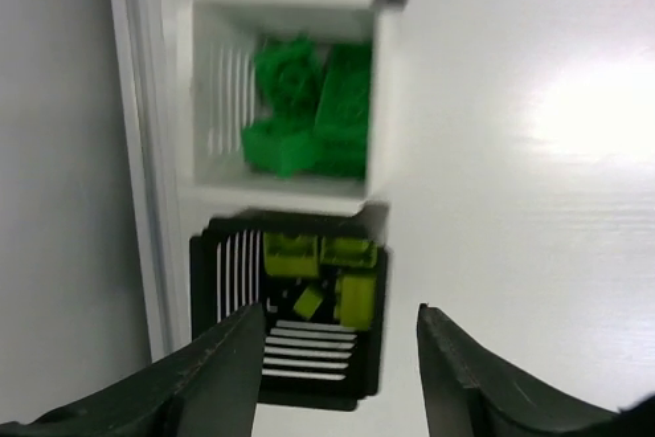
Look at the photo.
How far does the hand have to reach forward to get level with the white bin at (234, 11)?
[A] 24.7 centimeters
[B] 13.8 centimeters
[B]
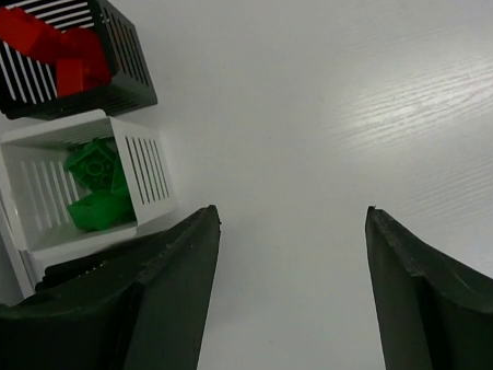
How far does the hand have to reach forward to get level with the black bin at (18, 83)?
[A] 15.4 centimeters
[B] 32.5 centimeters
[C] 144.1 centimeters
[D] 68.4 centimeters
[A]
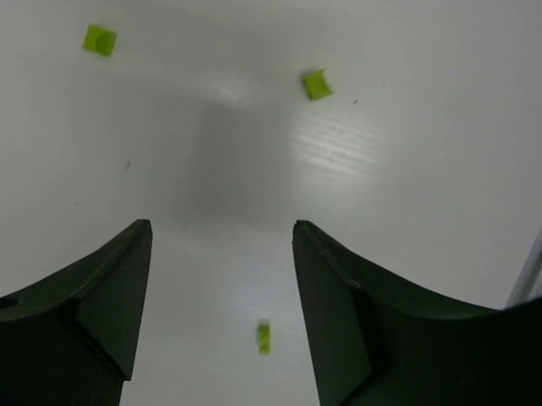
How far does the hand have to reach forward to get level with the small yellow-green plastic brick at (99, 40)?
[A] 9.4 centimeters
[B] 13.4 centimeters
[B]
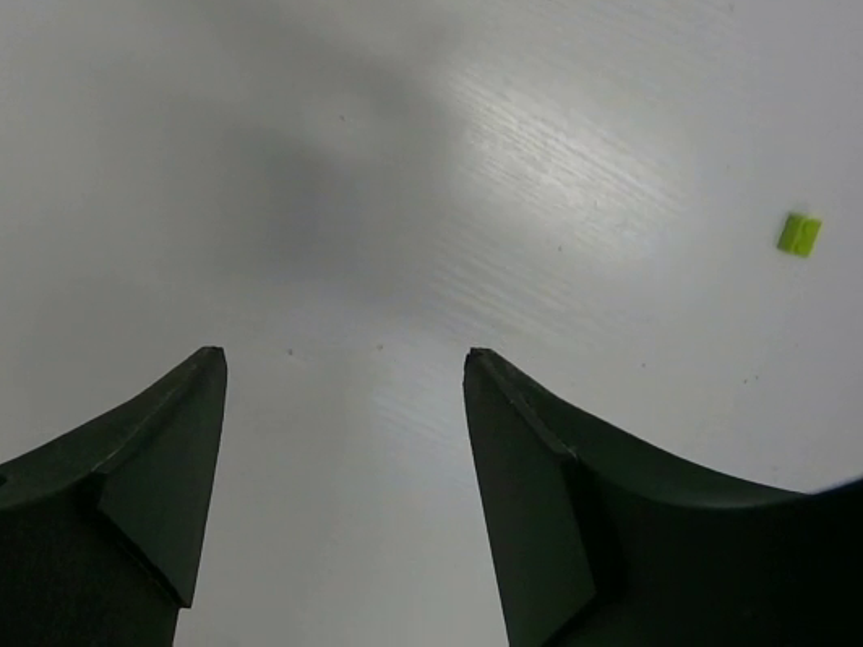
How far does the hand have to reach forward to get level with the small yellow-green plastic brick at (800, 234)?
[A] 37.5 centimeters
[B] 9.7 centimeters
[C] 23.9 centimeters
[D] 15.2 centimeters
[B]
